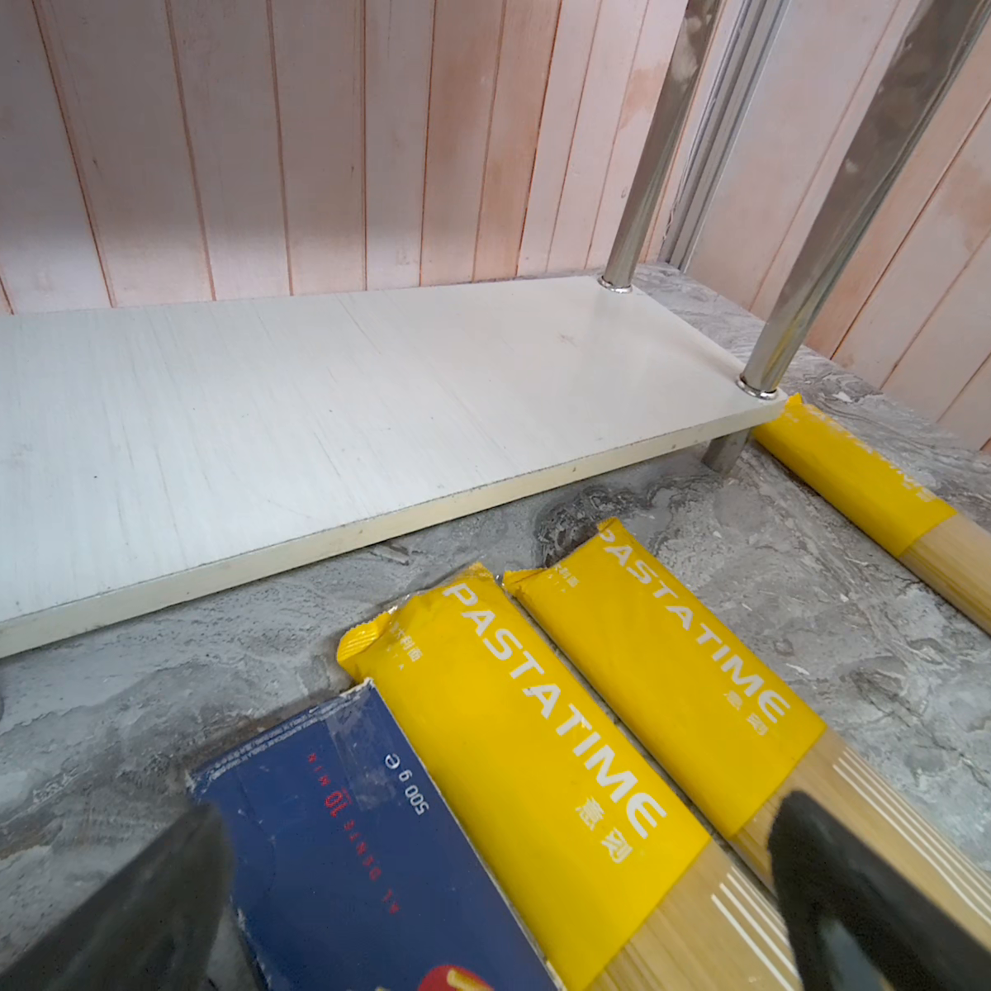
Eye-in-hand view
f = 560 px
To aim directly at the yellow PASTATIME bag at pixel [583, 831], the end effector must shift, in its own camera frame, down.
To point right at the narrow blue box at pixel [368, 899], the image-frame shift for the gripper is down.
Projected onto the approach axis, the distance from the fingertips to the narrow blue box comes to 0.039 m.
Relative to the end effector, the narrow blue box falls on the left.
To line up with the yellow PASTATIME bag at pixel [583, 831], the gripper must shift right.
